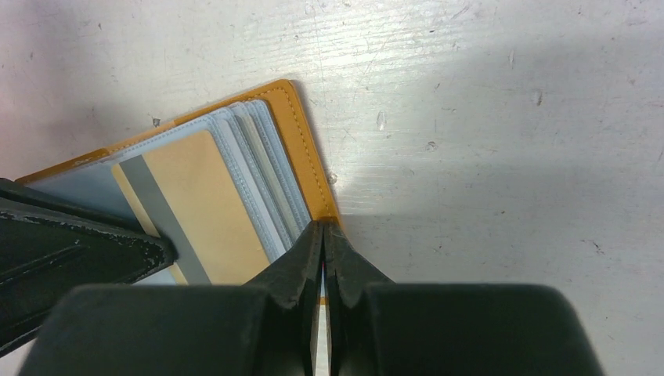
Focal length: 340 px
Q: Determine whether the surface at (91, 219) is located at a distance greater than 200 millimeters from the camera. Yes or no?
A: No
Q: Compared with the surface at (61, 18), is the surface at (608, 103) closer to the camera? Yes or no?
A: Yes
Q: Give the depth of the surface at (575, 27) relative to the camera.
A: Approx. 105 millimeters
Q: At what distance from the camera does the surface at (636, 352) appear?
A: Approx. 127 millimeters
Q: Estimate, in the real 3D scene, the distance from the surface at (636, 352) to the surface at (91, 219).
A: Approx. 230 millimeters
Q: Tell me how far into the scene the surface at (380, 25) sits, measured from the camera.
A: Approx. 123 millimeters
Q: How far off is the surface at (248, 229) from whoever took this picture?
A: Approx. 156 millimeters
